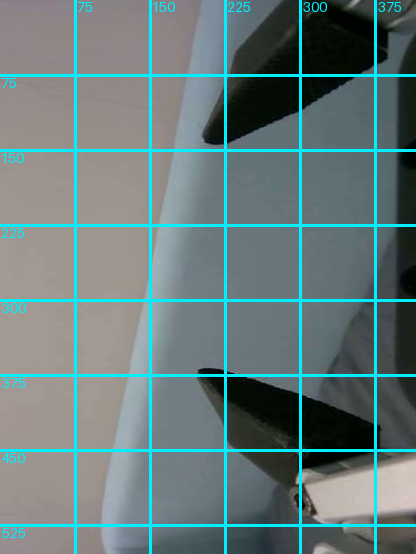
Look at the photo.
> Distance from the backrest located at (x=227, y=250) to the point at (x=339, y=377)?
0.352 metres.
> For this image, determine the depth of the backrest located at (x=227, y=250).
0.611 metres.
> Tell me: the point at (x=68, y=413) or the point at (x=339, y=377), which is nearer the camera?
The point at (x=339, y=377).
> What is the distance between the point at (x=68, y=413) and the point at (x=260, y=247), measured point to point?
0.607 metres.
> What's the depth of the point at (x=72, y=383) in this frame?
0.765 metres.
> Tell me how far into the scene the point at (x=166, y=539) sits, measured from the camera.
0.829 metres.
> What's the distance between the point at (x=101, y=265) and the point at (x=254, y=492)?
0.761 metres.
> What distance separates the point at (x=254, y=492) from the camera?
0.849 metres.
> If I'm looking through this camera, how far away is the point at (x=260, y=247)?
0.620 metres.
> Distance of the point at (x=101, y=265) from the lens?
0.699 metres.
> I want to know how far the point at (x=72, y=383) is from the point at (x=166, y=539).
0.527 metres.
